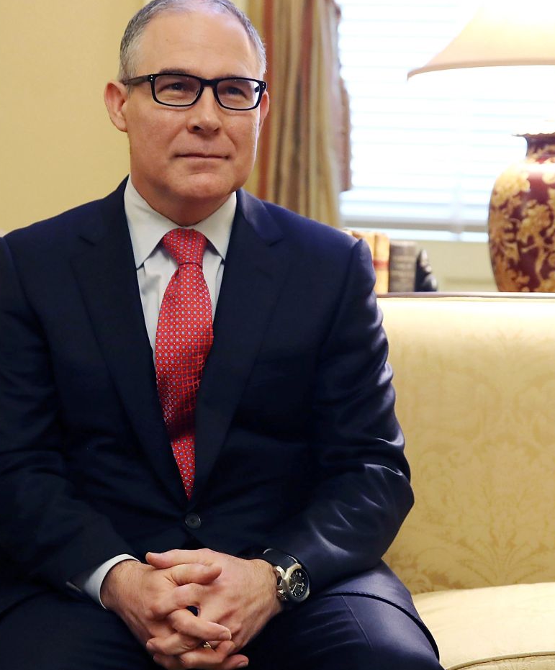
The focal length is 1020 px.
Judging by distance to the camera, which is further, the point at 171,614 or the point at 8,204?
the point at 8,204

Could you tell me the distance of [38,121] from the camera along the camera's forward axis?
3281 mm

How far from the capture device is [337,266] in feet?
5.38

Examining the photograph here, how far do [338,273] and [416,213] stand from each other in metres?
2.03

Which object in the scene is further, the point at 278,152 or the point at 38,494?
the point at 278,152

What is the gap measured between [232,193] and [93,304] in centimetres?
31

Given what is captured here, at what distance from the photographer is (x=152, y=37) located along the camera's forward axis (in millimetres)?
1587

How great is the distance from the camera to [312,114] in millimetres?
3188

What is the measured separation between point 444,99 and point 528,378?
186 centimetres

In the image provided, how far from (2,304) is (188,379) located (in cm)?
31

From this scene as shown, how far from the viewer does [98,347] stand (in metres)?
1.53

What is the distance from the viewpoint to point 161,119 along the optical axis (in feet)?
5.19

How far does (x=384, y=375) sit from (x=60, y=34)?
2.10 meters

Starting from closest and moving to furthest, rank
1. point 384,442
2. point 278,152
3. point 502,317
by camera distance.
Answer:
point 384,442 → point 502,317 → point 278,152

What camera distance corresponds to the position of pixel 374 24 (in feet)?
11.5

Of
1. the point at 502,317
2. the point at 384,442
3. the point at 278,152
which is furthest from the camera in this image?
the point at 278,152

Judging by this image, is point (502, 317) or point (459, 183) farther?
point (459, 183)

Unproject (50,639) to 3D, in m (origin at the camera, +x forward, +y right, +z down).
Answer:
(1.34, -0.30, 0.40)

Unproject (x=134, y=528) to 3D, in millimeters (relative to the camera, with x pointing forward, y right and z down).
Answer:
(1543, -216, 294)

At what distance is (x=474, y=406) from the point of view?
1.91 meters

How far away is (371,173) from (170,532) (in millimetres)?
2303

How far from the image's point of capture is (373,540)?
5.00 feet

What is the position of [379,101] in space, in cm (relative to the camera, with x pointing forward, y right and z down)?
(355, 36, -82)
